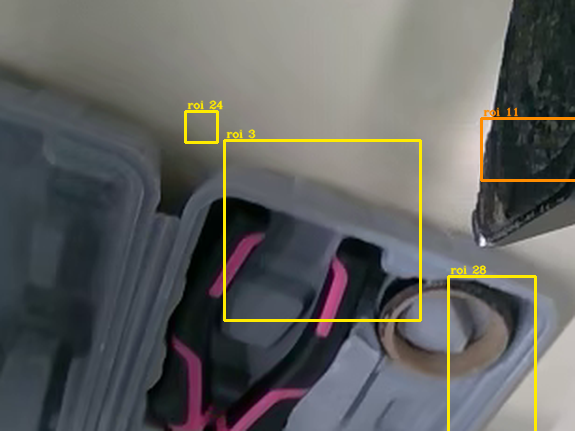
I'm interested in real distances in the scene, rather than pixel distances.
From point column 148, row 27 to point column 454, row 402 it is 0.156 m.
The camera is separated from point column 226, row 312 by 0.242 m.
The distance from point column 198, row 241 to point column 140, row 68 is 0.052 m.
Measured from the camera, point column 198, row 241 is 0.223 m away.
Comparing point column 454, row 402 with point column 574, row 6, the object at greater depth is point column 454, row 402.
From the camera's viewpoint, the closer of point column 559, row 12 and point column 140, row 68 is point column 559, row 12.
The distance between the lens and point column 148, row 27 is 0.200 m.
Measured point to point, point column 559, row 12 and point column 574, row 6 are 0.003 m apart.
